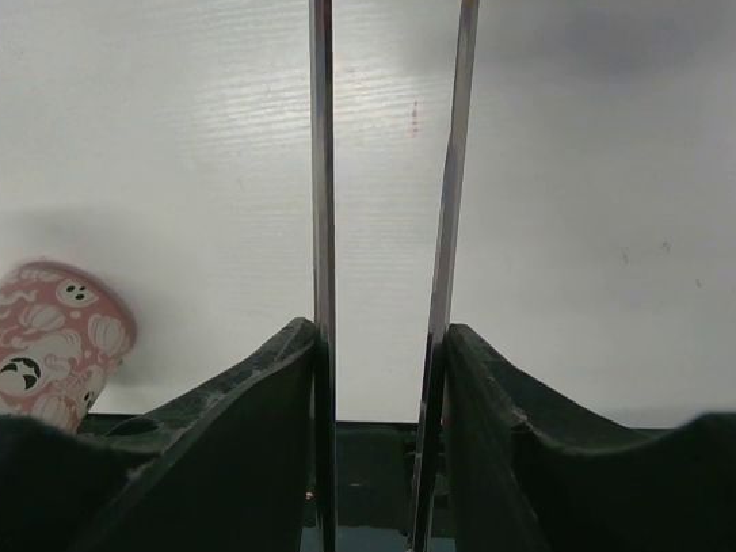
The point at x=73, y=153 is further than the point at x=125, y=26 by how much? 44 millimeters.
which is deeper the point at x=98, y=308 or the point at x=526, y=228 The point at x=98, y=308.
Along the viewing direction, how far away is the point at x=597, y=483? 46 millimeters.
